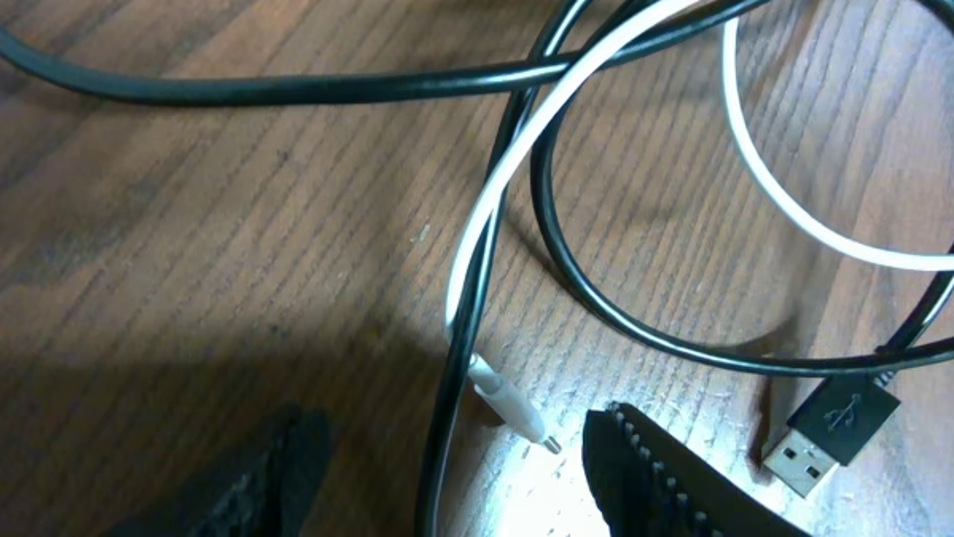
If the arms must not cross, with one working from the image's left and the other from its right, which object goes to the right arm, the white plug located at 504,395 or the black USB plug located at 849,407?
the black USB plug
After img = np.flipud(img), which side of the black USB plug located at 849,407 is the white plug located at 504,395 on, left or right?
left
